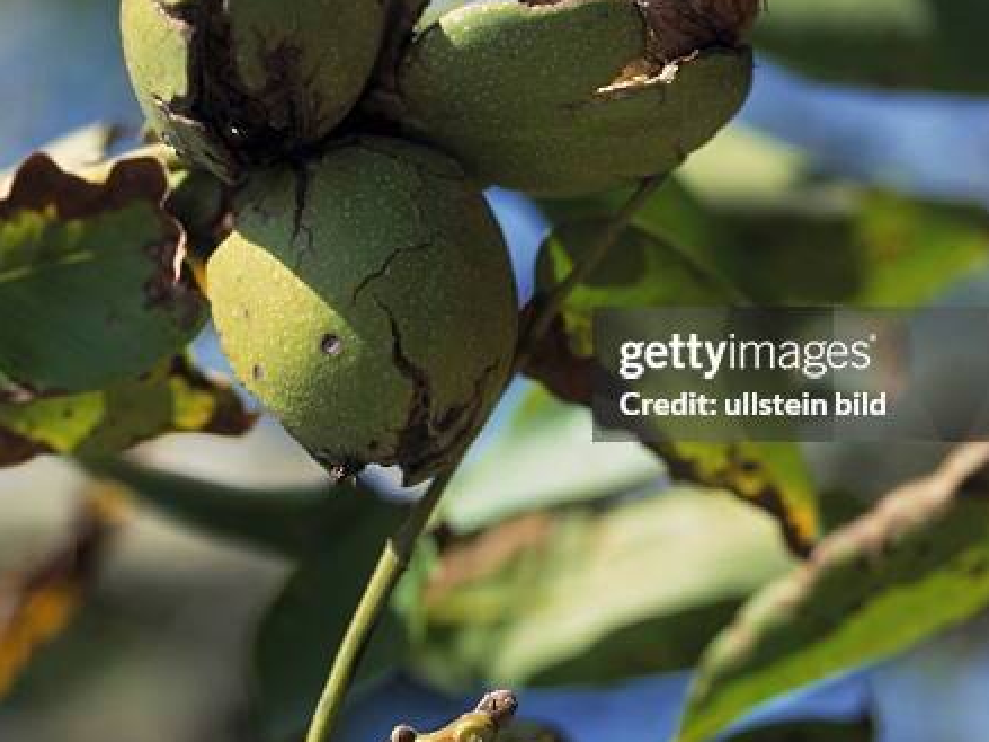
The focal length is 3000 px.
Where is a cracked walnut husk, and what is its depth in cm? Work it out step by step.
Location: (366, 303)
Edges: (316, 154), (424, 479)
Span in the image = √((424 − 316)² + (479 − 154)²) = 342 px
Real span ≈ 4.4 cm
Depth = focal length × real span / span in the image = 3000 × 4.4 / 342 = 38.6 cm
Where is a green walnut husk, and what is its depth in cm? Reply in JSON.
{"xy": [550, 53], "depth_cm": 39.6}
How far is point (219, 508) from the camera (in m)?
0.574
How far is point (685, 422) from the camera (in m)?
0.470
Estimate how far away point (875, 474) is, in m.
0.514
